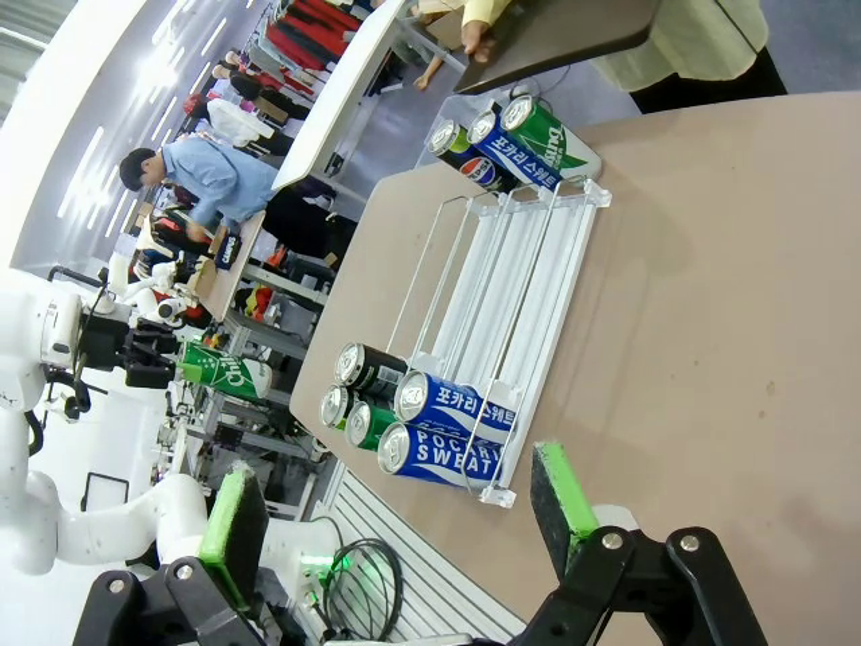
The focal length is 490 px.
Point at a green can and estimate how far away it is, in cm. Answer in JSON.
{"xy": [369, 420], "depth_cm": 52.5}
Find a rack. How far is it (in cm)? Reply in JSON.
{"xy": [494, 339], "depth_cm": 61.0}
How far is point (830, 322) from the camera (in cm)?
30.1
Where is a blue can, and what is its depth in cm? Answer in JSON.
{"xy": [486, 135], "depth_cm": 55.4}
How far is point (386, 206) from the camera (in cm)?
103.3
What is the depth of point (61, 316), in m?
0.468
